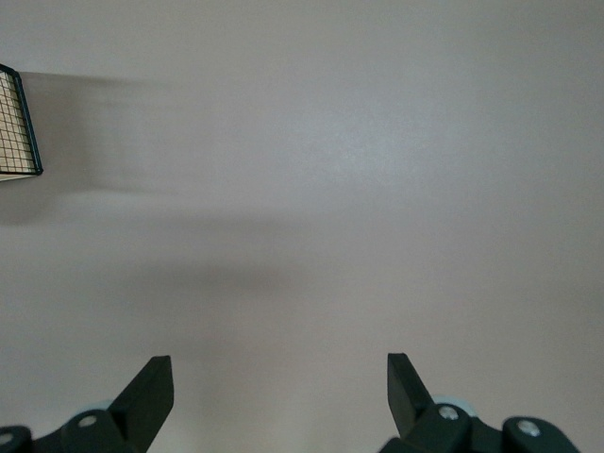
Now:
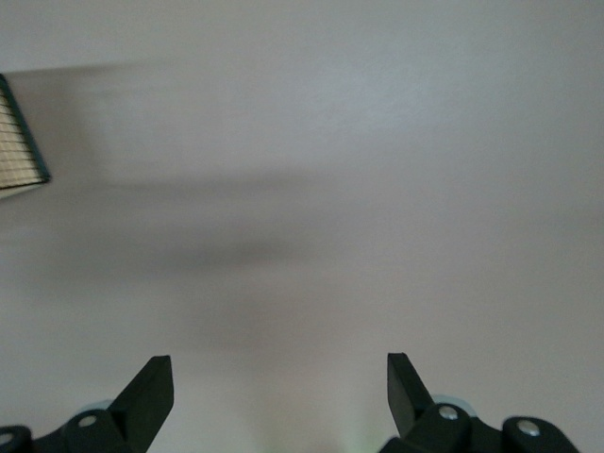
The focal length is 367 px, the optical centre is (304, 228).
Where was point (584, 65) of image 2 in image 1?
[524, 140]
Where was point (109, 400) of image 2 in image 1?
[56, 398]
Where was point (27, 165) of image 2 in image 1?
[23, 156]
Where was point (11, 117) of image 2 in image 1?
[17, 111]
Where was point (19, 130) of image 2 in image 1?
[22, 123]
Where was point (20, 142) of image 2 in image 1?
[21, 134]
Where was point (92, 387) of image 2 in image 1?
[40, 382]
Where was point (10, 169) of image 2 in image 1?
[7, 157]
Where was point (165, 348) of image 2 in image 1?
[123, 349]
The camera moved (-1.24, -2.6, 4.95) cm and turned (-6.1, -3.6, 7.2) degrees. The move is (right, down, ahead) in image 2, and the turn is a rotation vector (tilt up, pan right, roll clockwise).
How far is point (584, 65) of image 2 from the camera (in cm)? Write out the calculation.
Match in image 1: (524, 140)
Lens distortion: small
Without the rotation = (524, 140) rotated by (6.1, 3.6, -7.2) degrees = (549, 62)
Disparity in x = 549 − 584 = -35 px
Pixels from centre = 549 − 304 = 245 px
Depth = (focal length × move right − pixels from centre × move ahead) ÷ disparity = (367 × (-1.24) − 245 × 4.95) ÷ (-35) = (-455.08 − 1212.75) ÷ (-35) = -1667.83 ÷ (-35) = 47.7 cm
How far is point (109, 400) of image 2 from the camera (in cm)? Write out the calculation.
Match in image 1: (56, 398)
Lens distortion: small
Without the rotation = (56, 398) rotated by (6.1, 3.6, -7.2) degrees = (117, 373)
Disparity in y = 373 − 400 = -27 px
Pixels from centre = 373 − 228 = 145 px
Depth = (focal length × move down − pixels from centre × move ahead) ÷ disparity = (367 × (-2.6) − 145 × 4.95) ÷ (-27) = (-954.2 − 717.75) ÷ (-27) = -1671.95 ÷ (-27) = 61.9 cm
